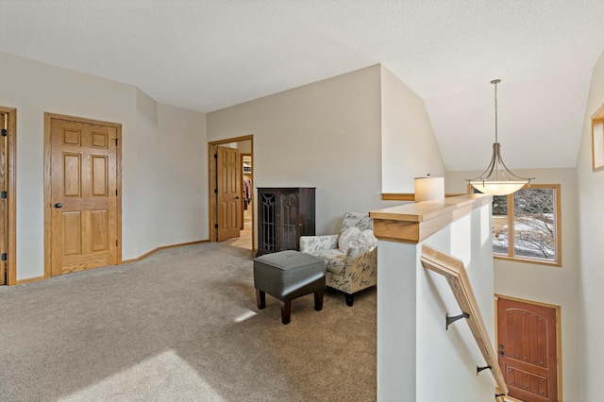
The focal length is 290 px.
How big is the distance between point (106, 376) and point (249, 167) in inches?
324

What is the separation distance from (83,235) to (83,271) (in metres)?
0.48

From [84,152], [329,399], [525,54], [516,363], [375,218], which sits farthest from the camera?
[516,363]

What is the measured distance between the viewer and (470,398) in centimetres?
177

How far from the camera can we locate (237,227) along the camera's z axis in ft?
21.5

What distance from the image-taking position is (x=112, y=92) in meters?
4.19

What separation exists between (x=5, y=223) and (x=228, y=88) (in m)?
3.27

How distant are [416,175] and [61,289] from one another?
497cm

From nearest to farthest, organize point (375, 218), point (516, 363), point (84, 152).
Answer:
point (375, 218) < point (84, 152) < point (516, 363)

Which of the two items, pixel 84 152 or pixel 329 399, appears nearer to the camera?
pixel 329 399

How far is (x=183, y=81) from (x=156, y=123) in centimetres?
127

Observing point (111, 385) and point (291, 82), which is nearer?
point (111, 385)

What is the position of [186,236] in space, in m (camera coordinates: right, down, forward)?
(-2.26, 0.69, 5.65)

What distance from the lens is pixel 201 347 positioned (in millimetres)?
2027

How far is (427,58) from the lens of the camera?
136 inches

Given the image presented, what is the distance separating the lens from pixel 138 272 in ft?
12.7

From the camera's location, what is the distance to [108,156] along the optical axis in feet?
13.6

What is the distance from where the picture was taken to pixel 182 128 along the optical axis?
18.3 ft

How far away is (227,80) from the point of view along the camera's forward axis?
4176mm

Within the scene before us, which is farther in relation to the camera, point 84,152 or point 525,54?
point 84,152

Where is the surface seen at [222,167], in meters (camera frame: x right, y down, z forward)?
(-1.69, -0.71, 6.12)

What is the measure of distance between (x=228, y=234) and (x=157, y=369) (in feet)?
15.0

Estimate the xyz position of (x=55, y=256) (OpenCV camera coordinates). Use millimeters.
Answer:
(-3156, 706, 3695)
